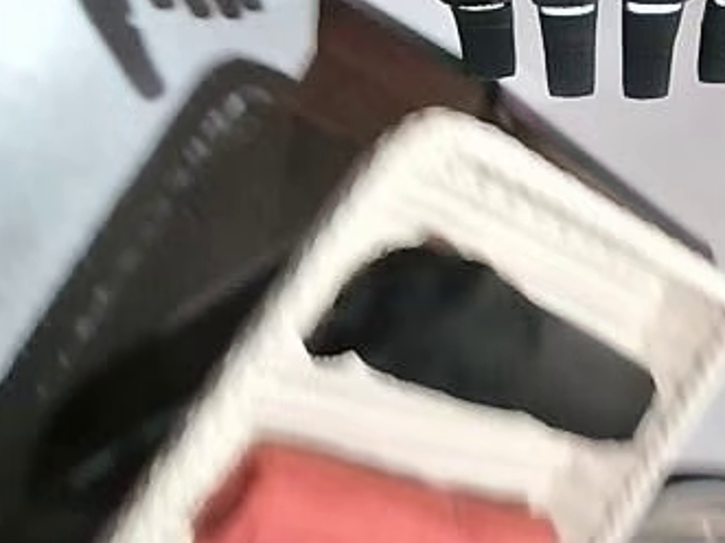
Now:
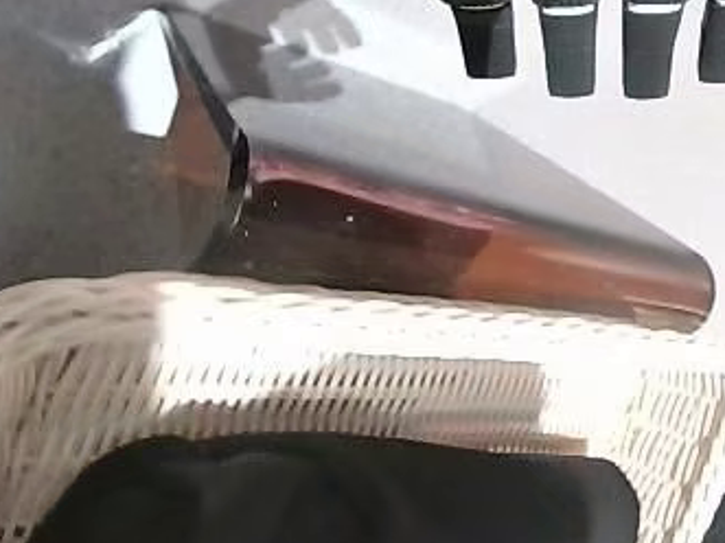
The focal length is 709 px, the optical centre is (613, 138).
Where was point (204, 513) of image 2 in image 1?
[467, 279]
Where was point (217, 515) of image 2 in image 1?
[472, 284]
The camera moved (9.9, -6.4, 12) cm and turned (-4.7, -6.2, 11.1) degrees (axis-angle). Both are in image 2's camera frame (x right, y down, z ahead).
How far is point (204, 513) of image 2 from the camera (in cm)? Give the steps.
Same point in image 1: (467, 279)
Lens distortion: small
Corrected for the turn = (467, 279) rotated by (4.7, 6.2, -11.1) degrees = (570, 235)
Disparity in x = 570 - 204 = 366 px
Pixels from centre = 570 - 613 = -43 px
Depth = (focal length × move right - pixels from centre × move ahead) / disparity = (709 × 9.9 - (-43) × 12) / 366 = (7019.1 - (-516)) / 366 = 7535.1 / 366 = 20.6 cm
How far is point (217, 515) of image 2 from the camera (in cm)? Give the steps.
Same point in image 1: (472, 284)
Lens distortion: small
Corrected for the turn = (472, 284) rotated by (4.7, 6.2, -11.1) degrees = (576, 239)
Disparity in x = 576 - 217 = 359 px
Pixels from centre = 576 - 613 = -37 px
Depth = (focal length × move right - pixels from centre × move ahead) / disparity = (709 × 9.9 - (-37) × 12) / 359 = (7019.1 - (-444)) / 359 = 7463.1 / 359 = 20.8 cm
